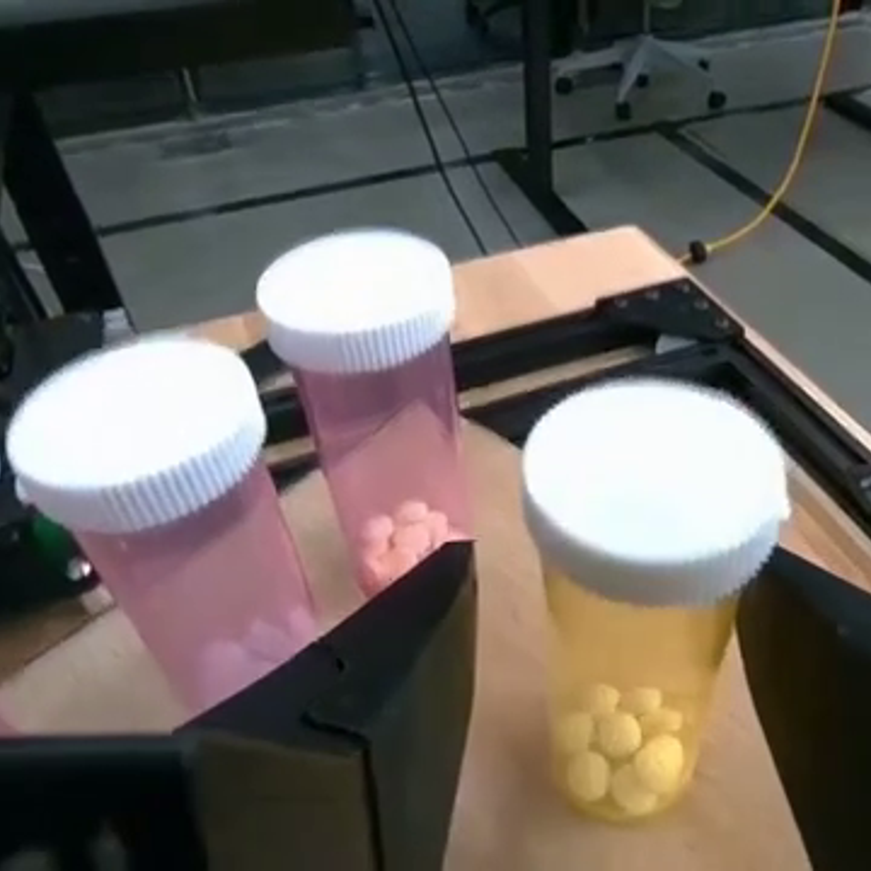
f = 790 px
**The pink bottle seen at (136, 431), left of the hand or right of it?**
Left.

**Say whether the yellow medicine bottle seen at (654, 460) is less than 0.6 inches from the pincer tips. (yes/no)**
No.

